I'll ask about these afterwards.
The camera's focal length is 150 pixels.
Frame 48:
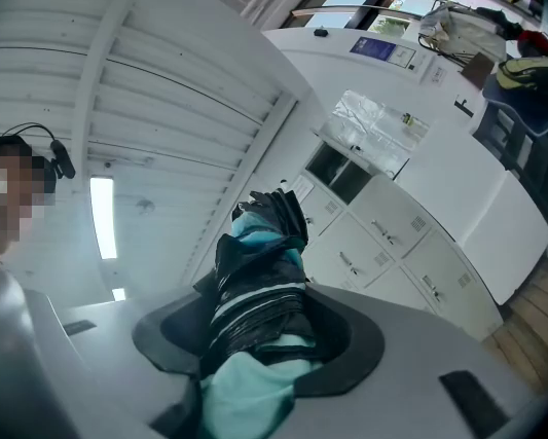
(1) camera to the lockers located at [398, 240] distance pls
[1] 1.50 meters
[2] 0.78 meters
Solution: [2] 0.78 meters
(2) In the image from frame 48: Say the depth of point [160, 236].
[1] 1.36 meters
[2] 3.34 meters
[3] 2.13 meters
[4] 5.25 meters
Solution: [3] 2.13 meters
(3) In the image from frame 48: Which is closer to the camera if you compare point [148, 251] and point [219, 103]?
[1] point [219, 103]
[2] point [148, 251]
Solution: [1] point [219, 103]
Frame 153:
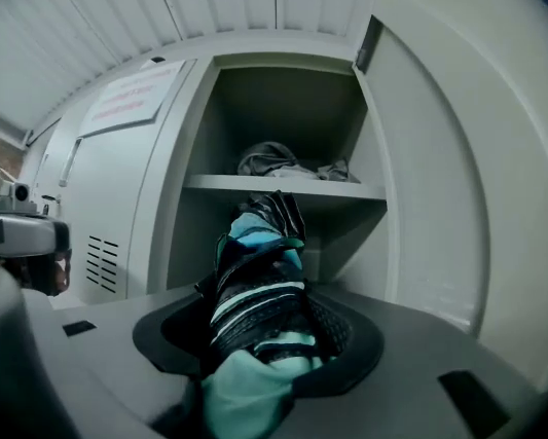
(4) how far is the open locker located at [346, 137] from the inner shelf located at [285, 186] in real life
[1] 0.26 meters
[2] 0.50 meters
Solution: [1] 0.26 meters
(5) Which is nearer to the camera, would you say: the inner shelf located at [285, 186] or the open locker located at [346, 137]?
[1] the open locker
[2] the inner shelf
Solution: [2] the inner shelf
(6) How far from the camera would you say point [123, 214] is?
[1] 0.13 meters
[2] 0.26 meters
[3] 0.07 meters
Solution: [1] 0.13 meters
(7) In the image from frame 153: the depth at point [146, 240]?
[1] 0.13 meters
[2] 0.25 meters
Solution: [1] 0.13 meters
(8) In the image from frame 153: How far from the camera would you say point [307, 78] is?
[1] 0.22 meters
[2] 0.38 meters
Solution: [1] 0.22 meters
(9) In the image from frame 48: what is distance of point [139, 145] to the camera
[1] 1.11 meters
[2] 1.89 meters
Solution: [1] 1.11 meters
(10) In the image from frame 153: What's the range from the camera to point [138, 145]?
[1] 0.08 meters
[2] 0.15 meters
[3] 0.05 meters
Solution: [2] 0.15 meters
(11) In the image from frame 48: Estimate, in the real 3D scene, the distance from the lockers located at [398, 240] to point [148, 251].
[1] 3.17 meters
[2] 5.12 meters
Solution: [1] 3.17 meters
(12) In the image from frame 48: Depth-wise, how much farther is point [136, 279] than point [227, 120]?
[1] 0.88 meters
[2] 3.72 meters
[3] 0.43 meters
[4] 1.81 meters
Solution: [1] 0.88 meters
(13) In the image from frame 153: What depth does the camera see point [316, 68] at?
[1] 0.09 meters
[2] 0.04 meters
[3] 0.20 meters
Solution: [3] 0.20 meters
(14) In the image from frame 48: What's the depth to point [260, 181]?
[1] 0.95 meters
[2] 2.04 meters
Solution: [2] 2.04 meters
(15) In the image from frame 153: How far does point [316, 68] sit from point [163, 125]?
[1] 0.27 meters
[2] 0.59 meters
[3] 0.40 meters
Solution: [1] 0.27 meters
